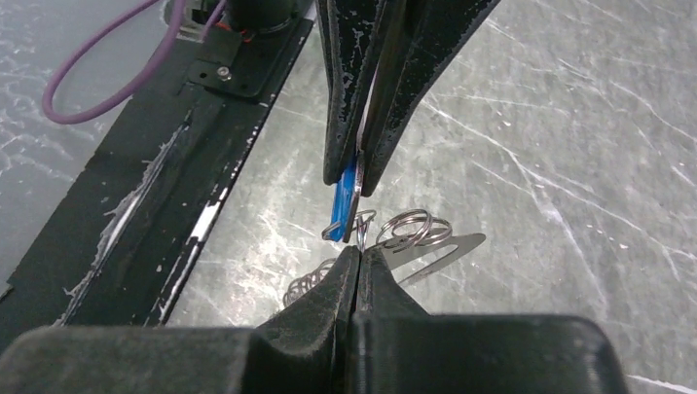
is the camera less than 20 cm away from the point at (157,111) No
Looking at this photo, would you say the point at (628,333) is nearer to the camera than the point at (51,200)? Yes
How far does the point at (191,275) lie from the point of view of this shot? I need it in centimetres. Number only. 32.4
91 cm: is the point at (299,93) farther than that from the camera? No
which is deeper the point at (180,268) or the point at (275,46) point at (275,46)
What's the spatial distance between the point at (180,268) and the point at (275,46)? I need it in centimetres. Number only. 22.5
